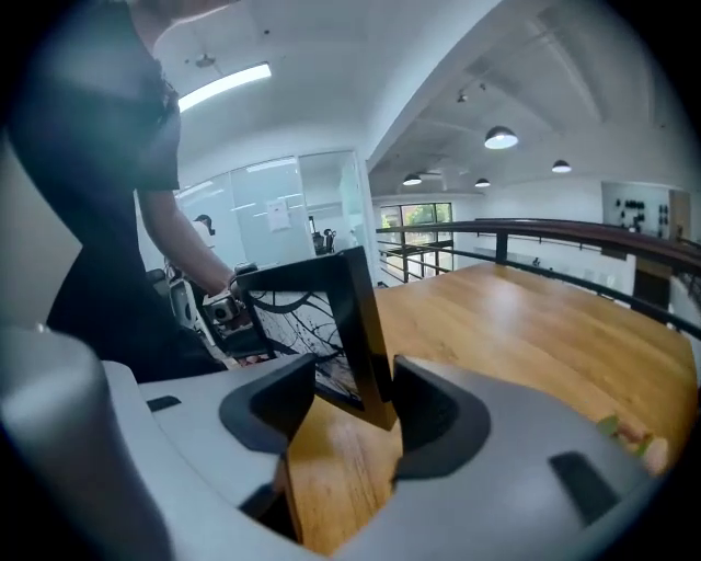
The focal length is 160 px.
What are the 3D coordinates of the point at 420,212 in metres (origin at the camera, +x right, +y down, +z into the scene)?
(2.268, -2.044, 5.005)

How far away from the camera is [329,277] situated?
0.080m

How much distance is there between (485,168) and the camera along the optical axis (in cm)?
367.0

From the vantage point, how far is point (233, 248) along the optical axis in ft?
7.461

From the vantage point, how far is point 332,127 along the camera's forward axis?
205.5 centimetres

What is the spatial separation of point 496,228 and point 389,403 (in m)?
1.102

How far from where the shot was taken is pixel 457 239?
536.9 cm

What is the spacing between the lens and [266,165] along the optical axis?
82.42 inches

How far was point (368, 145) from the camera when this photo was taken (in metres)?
2.139

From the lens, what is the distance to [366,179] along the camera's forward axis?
7.851 feet

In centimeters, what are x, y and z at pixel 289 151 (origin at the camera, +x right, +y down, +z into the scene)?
(-92.0, -184.3, 206.7)

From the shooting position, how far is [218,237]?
2.181m

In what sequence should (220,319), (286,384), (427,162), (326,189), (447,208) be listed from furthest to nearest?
(447,208)
(427,162)
(326,189)
(220,319)
(286,384)

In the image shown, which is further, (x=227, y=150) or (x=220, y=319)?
(x=227, y=150)

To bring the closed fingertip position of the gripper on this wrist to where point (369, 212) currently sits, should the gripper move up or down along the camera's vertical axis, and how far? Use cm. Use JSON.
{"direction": "up", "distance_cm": 104.6}

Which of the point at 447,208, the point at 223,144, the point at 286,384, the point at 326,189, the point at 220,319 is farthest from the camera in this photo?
the point at 447,208

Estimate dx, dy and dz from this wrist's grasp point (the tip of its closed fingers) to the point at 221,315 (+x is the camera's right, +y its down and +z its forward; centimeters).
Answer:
(-14.7, -0.4, 5.8)

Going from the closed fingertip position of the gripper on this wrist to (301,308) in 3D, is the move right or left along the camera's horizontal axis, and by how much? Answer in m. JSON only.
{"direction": "left", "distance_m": 0.023}

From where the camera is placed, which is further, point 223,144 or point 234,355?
point 223,144

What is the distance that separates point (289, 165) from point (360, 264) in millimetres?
2825

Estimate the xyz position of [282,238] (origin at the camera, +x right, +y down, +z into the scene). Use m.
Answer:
(-1.062, -0.555, 2.410)

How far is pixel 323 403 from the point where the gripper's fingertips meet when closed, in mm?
217

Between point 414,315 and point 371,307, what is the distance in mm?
427

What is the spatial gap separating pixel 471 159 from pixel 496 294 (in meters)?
5.508

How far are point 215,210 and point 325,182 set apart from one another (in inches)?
81.78

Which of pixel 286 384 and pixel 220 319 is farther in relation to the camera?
pixel 220 319

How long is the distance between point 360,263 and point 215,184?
3.191 metres
